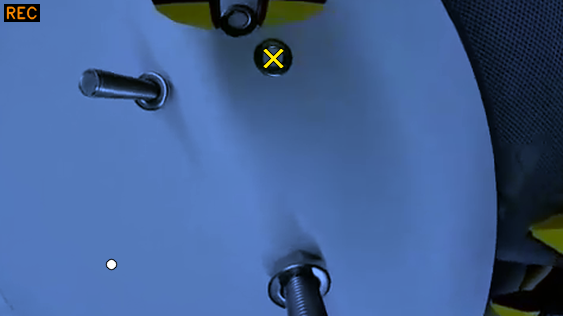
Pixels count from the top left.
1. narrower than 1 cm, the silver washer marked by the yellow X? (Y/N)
N
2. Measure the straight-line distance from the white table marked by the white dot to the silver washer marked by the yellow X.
17.2 cm
